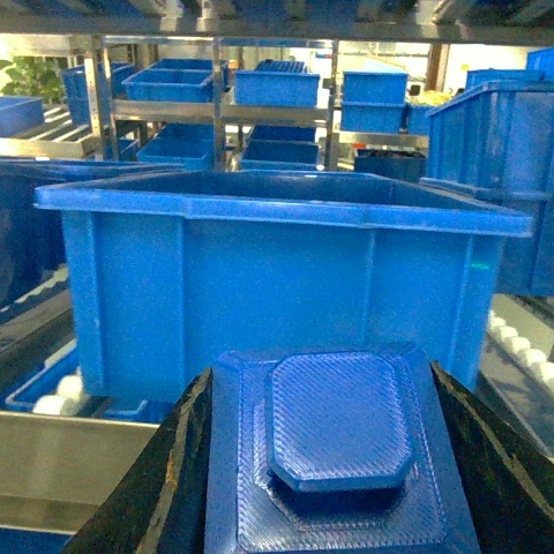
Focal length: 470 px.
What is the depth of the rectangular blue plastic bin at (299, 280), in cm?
33.7
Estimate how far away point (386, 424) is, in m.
0.07
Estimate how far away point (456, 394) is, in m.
0.08
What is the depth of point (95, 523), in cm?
6.1
